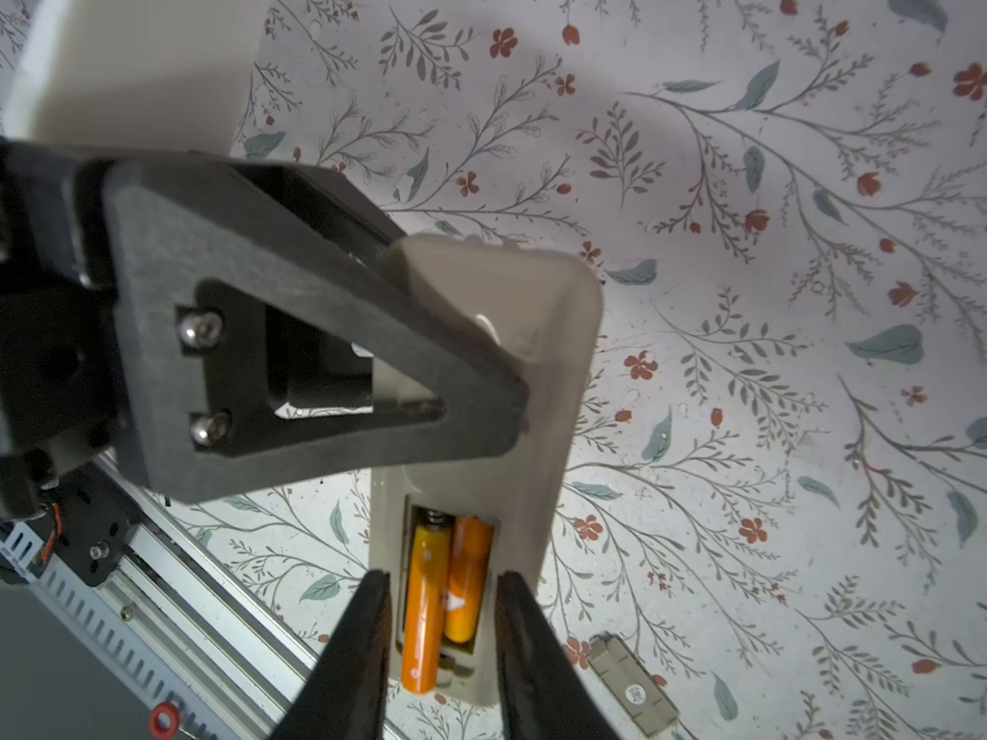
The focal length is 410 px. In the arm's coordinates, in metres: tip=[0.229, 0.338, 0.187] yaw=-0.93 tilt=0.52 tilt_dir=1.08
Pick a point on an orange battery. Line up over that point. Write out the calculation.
Orange battery: at (470, 533)
Where the gripper would land: (450, 569)
Error right in the image ≈ 0.006 m
Error up in the image ≈ 0.011 m
Image right, in the arm's axes = (cos(yaw), sin(yaw)) = (cos(-0.93), sin(-0.93)) = (0.598, -0.802)
Image up, in the arm's axes = (-sin(yaw), cos(yaw)) = (0.802, 0.598)
Move = error right · image right + error up · image up = 0.006 · (0.598, -0.802) + 0.011 · (0.802, 0.598) = (0.012, 0.002) m
Goal = tip + move = (0.229, 0.338) + (0.012, 0.002) = (0.241, 0.340) m
Length of the move = √(0.012² + 0.002²) = 0.012 m
Lined up already (within 0.02 m)? 0.012 < 0.02, so yes
